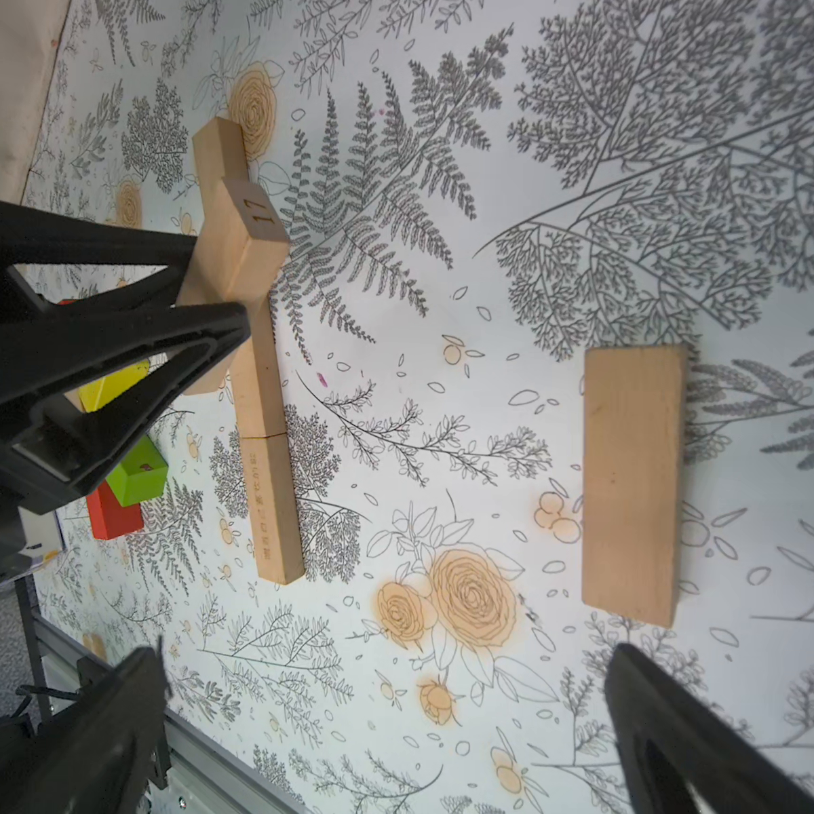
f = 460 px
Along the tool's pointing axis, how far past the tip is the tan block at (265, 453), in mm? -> around 140 mm
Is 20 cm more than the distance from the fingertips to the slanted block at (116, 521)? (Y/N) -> N
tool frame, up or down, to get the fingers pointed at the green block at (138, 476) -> down
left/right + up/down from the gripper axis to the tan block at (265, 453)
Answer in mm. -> left 60 mm, down 37 mm
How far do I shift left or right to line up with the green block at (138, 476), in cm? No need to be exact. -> left 17 cm
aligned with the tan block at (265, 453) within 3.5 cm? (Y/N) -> N
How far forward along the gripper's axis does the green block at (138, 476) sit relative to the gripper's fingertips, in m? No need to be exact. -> around 0.21 m
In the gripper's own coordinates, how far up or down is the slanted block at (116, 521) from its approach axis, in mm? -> down 149 mm
